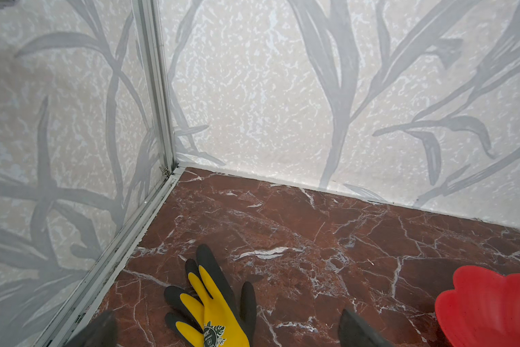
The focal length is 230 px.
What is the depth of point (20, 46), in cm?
25.3
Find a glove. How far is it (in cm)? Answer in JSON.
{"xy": [225, 338], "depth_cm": 26.1}
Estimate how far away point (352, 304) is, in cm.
33.7
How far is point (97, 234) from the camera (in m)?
0.423
